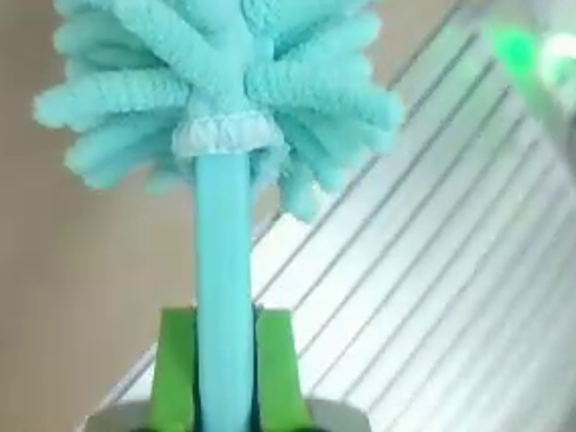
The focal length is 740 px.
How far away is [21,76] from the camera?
276mm

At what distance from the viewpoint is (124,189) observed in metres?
0.305

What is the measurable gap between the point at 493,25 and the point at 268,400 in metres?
0.536

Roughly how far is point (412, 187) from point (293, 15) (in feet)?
1.506

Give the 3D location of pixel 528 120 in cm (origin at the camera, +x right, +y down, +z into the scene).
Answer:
(21.2, -8.1, 62.0)

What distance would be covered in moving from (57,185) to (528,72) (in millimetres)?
448

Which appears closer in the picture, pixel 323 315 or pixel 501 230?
pixel 323 315

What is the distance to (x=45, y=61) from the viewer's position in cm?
27.9

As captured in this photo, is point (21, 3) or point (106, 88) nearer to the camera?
point (106, 88)

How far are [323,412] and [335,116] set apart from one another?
0.051 m

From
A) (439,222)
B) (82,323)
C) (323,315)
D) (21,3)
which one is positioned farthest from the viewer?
(439,222)

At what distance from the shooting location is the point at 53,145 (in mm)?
287

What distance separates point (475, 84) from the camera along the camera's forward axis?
58.8cm

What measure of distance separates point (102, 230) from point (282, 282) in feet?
0.759

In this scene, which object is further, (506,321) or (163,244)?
(506,321)

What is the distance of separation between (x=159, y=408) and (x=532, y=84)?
1.838ft

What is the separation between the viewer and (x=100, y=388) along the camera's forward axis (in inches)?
12.32

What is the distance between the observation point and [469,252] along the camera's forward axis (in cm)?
60.8

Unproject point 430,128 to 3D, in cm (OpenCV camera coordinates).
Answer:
(11.3, -6.7, 57.0)

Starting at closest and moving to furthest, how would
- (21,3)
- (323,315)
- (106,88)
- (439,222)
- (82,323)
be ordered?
(106,88), (21,3), (82,323), (323,315), (439,222)

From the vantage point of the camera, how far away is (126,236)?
0.308m

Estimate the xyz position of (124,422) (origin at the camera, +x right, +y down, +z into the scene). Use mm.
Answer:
(-27, 35, 119)

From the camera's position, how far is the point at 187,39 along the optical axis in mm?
112
